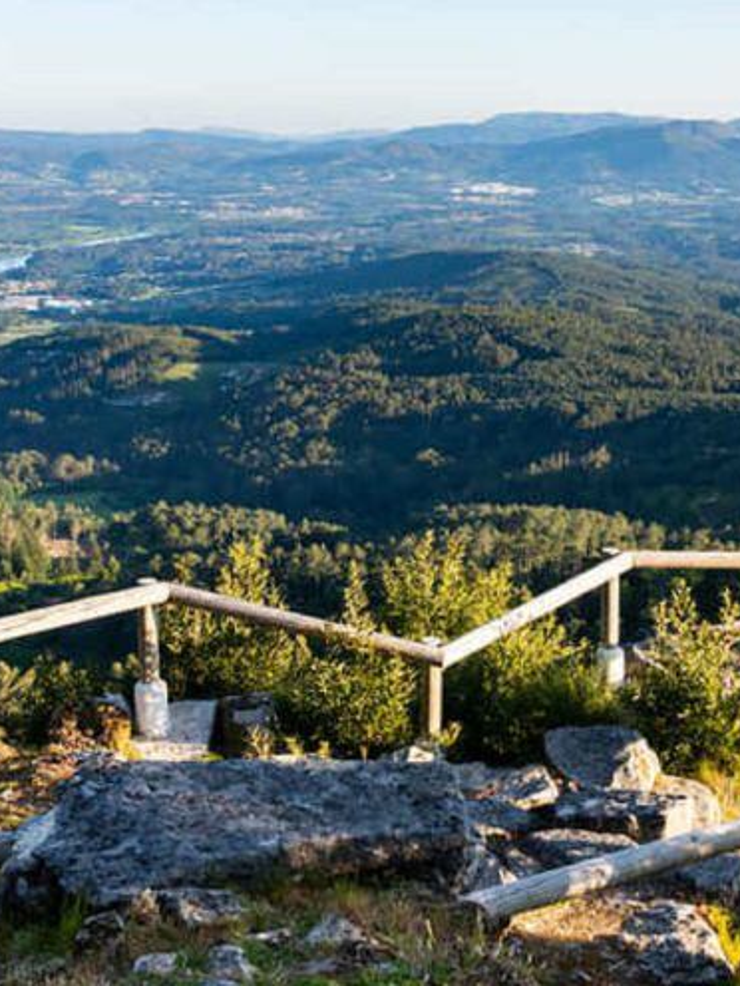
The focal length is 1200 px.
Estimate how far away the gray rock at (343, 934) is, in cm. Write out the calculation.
Opposite edges: (302, 941), (374, 941)
Real size ~ 24.1 cm
Size in the image = 374 - 302 = 72 px
Distance from the camera = focal length * real size / size in the image = 1200 * 24.1 / 72 = 401.7 cm
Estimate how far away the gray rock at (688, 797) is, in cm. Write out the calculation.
Opposite edges: (666, 774), (689, 830)
Real size ~ 32.3 cm
Size in the image = sqrt((689 - 666)**2 + (830 - 774)**2) = 61 px
Distance from the camera = focal length * real size / size in the image = 1200 * 32.3 / 61 = 635.4 cm
